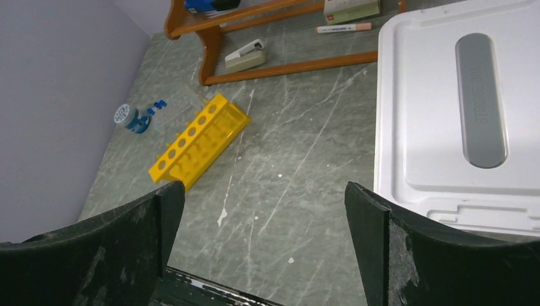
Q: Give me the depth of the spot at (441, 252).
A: 6.4 centimeters.
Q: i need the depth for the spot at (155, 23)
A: 94.1 centimeters.
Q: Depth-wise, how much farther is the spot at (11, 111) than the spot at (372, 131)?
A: 17.5 centimeters.
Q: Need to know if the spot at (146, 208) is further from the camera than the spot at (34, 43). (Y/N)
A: N.
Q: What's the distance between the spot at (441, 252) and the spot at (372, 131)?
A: 46.3 centimeters.
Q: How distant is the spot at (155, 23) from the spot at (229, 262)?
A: 83.6 centimeters.
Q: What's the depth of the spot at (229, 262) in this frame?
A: 53.5 centimeters.
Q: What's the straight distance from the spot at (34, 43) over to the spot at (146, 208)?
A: 88.6 centimeters.
